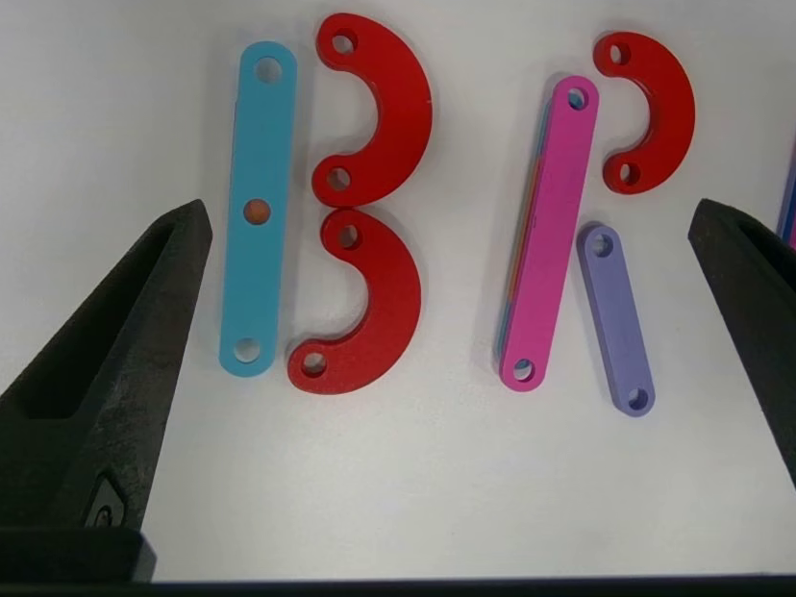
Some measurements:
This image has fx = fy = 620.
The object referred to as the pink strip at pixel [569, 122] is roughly 5.2 inches long.
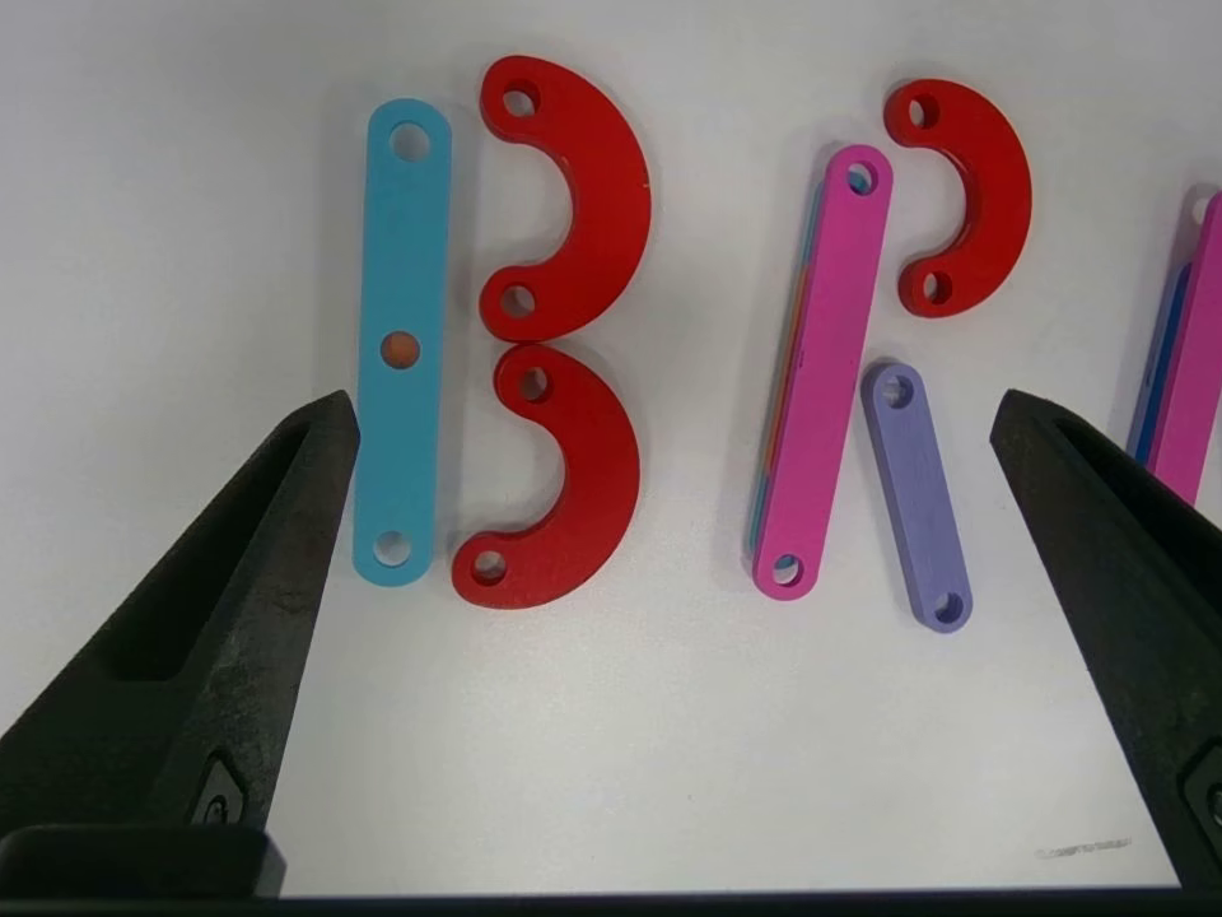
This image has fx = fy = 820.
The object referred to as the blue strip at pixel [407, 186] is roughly 4.7 inches long.
